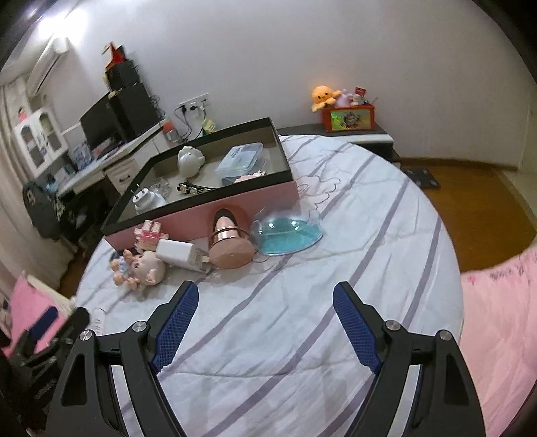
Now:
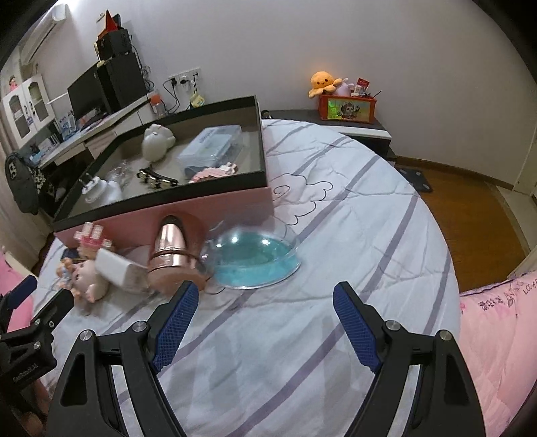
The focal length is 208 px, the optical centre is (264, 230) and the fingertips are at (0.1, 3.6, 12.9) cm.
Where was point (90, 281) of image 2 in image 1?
[151, 266]
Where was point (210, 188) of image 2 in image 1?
[251, 185]
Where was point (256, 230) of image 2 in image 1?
[288, 214]
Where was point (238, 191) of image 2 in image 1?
[272, 185]
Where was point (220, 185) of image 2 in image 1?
[258, 182]
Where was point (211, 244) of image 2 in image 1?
[256, 225]
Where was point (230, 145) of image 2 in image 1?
[256, 158]
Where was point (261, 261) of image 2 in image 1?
[294, 235]
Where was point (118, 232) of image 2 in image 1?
[173, 227]
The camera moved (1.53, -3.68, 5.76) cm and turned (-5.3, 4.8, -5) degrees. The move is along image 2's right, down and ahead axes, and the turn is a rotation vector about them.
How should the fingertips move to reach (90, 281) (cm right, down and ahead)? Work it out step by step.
In image 1: (151, 266)
Lens distortion: too large to triangulate
Depth by eye ≈ 13.5 cm
Right of the camera ≈ -15.9 cm
Down from the camera ≈ 4.6 cm
Offset = (right, down, depth) - fingertips = (-15.9, 4.6, 13.5) - (0.1, 3.6, 12.9) = (-16.0, 1.0, 0.6) cm
If I closed now, would that point be between the fingertips? no
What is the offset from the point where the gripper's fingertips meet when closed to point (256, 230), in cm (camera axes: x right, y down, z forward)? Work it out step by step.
In image 1: (288, 214)
Lens distortion: small
Without the rotation = (288, 214) rotated by (5.3, -4.8, 5) degrees = (273, 196)
Shift in y = 196 - 230 = -34 px
Pixels from centre = 196 - 230 = -34 px
Depth = (focal length · move down - pixels from centre · move ahead) / shift = (208 · (-3.68) - (-34) · 5.76) / (-34) = (-765.44 - (-195.84)) / (-34) = -569.6 / (-34) = 16.8 cm
Right of the camera = (x - centre x) · depth / focal length = (256 - 264) · 16.8 / 208 = -0.6 cm
Down from the camera = (y - centre y) · depth / focal length = (230 - 230) · 16.8 / 208 = 0.0 cm
Offset = (right, down, depth) - fingertips = (-0.6, 0.0, 16.8) - (0.1, 3.6, 12.9) = (-0.7, -3.6, 3.9) cm
If I closed now, would that point be between the fingertips? no
